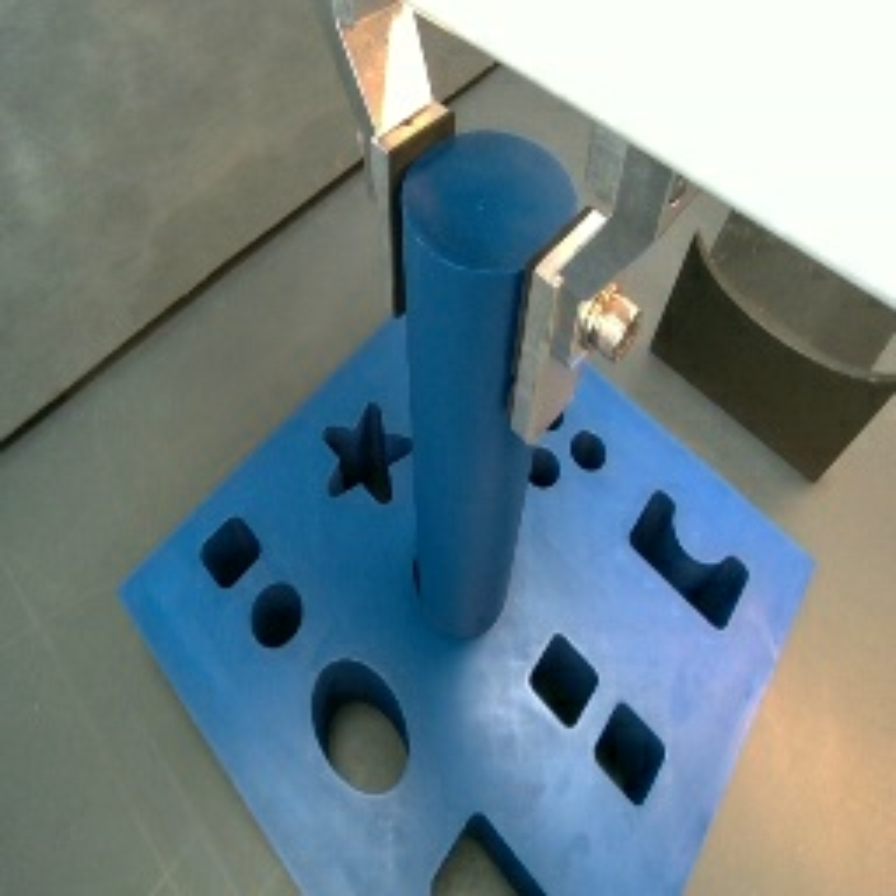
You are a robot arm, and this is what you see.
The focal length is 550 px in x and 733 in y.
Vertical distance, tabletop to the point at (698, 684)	5 centimeters
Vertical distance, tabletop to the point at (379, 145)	20 centimeters
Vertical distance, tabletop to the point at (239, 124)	5 centimeters
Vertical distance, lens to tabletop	27 centimeters
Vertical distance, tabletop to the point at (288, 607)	3 centimeters
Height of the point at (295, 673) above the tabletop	5 centimeters
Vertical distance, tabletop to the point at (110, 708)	0 centimeters
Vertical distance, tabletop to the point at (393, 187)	19 centimeters
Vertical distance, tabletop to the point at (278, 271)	0 centimeters
